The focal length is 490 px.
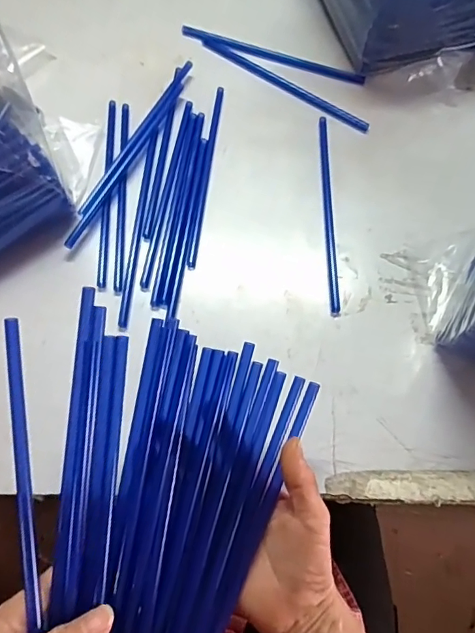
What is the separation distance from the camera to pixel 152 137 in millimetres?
547

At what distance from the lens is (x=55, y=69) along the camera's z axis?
0.59 m

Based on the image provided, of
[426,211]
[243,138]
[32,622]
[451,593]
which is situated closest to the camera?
[32,622]

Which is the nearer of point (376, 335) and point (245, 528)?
point (245, 528)

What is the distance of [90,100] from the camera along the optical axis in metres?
0.57

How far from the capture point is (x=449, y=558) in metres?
1.07

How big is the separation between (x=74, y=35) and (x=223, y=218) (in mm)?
340

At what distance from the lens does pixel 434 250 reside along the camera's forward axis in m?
0.48

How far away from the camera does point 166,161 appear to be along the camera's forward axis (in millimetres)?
535

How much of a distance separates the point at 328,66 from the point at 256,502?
539 millimetres

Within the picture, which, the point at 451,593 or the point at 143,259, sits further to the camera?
the point at 451,593

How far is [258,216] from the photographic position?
0.52 m

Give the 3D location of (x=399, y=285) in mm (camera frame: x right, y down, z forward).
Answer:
(158, -30, 473)

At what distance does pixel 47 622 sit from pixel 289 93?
569 mm

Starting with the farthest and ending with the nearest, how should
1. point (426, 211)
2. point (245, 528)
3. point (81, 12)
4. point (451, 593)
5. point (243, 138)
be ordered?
1. point (451, 593)
2. point (81, 12)
3. point (243, 138)
4. point (426, 211)
5. point (245, 528)

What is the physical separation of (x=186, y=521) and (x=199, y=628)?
63mm

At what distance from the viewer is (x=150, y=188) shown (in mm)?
519

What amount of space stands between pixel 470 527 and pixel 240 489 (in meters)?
0.97

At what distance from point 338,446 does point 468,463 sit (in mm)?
105

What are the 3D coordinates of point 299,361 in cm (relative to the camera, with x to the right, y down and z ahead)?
(5.5, 4.0, 43.5)

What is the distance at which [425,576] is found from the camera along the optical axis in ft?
3.52

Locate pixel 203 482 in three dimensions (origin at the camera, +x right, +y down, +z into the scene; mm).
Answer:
(-23, 112, 327)

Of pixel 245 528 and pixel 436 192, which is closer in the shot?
pixel 245 528
